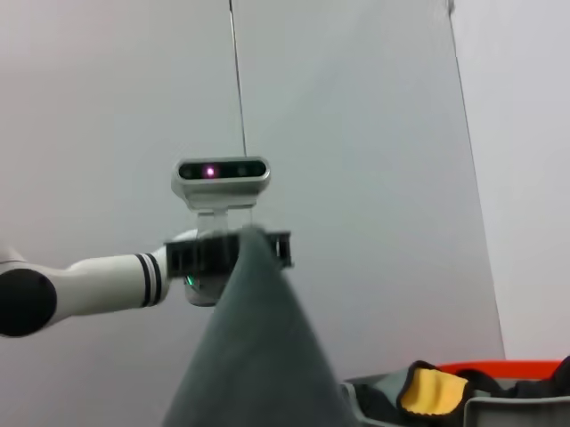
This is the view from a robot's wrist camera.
the grey bin located at (x=499, y=410)/the spot at (x=319, y=47) farther from lens: the spot at (x=319, y=47)
the spot at (x=134, y=221) camera depth: 749 millimetres
distance from camera to the spot at (x=225, y=100): 820 millimetres
the spot at (x=73, y=257) range from camera: 719 millimetres
lens-to-spot at (x=183, y=371) distance: 724 millimetres
the spot at (x=74, y=217) camera range: 729 millimetres
the spot at (x=83, y=197) distance from lens: 738 millimetres
